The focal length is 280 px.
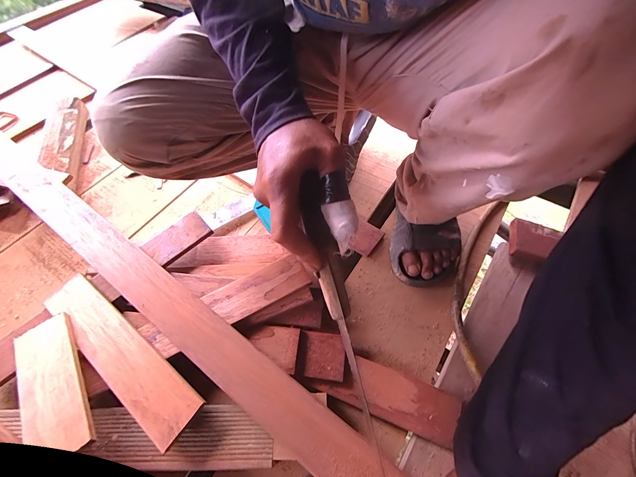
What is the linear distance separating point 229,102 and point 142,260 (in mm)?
288

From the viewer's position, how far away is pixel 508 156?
0.185 meters

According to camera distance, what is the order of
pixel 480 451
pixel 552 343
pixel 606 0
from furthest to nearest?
pixel 480 451 → pixel 552 343 → pixel 606 0

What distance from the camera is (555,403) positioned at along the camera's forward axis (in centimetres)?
21.4

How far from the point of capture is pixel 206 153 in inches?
14.20

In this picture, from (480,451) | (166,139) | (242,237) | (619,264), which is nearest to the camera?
(619,264)

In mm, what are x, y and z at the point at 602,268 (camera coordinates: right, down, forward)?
(189, 20, 183)

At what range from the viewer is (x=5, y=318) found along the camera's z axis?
494 millimetres

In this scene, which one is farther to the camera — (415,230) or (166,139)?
(415,230)

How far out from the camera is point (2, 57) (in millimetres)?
1025

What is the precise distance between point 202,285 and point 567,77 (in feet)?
1.610

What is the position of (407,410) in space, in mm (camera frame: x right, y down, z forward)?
(125, 239, 385)

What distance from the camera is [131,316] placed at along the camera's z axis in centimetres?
45.8

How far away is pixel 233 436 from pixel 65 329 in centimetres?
29.4

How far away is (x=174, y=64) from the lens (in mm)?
316

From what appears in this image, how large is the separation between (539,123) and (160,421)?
47.2 cm

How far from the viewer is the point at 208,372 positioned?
375 mm

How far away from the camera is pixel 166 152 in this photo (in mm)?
327

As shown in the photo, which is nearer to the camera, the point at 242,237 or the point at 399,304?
the point at 399,304

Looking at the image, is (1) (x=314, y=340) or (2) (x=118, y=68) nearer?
(1) (x=314, y=340)

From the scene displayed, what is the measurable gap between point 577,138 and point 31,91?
127.7 cm

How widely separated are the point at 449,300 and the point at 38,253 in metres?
0.803

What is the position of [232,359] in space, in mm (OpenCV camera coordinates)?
(-116, 165, 377)
